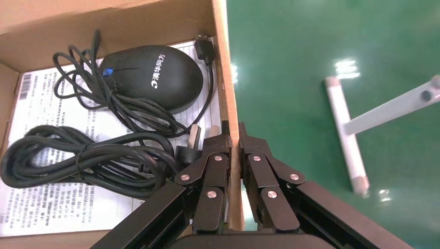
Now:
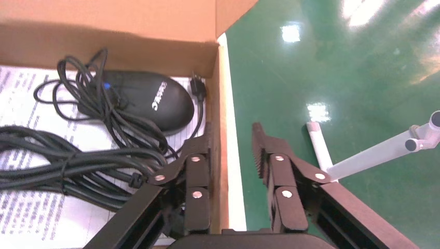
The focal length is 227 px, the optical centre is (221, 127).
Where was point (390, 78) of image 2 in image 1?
[428, 24]
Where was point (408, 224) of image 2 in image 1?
[425, 177]
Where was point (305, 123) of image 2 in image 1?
[324, 79]
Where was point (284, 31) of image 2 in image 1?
out of view
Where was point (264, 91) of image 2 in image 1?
[282, 46]
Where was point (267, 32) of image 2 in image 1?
out of view
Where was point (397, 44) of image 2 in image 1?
out of view
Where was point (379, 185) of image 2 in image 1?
[398, 140]
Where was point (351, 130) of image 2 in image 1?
[373, 84]
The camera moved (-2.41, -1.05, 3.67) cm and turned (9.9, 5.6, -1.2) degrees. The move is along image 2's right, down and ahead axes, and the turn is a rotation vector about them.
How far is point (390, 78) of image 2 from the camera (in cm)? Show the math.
In image 1: (428, 24)
Lens distortion: small
Without the rotation = (428, 24) rotated by (-9.9, -5.6, 1.2) degrees = (382, 78)
Shift in x = 382 - 390 = -8 px, too small to triangulate
Depth ≈ 129.8 cm
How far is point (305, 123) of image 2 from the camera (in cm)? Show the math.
In image 1: (324, 79)
Lens distortion: small
Without the rotation = (324, 79) rotated by (-9.9, -5.6, 1.2) degrees = (297, 122)
Shift in x = 297 - 305 = -8 px, too small to triangulate
Depth ≈ 106.8 cm
